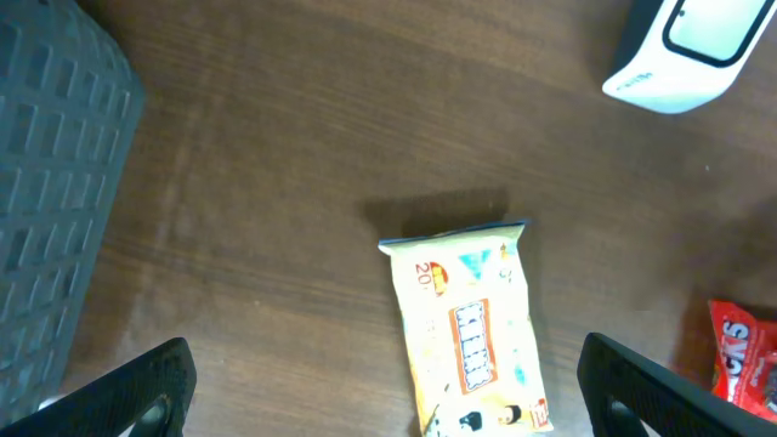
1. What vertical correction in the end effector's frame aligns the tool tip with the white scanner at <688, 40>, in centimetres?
Up: 6 cm
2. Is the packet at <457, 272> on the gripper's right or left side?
Right
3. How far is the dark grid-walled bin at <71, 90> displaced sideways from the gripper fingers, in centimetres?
Left: 20 cm
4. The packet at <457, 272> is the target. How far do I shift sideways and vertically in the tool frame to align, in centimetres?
Right: 6 cm, down: 12 cm
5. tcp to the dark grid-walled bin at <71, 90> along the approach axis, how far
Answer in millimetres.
179 mm
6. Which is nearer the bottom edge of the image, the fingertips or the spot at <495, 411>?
The spot at <495, 411>
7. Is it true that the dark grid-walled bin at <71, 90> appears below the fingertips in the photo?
No
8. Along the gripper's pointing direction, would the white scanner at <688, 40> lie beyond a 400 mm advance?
No
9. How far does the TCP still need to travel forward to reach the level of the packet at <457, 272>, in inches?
9 in
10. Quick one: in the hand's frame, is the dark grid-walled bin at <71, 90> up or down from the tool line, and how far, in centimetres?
Up: 4 cm
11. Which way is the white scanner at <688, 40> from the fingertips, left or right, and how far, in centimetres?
Right: 25 cm
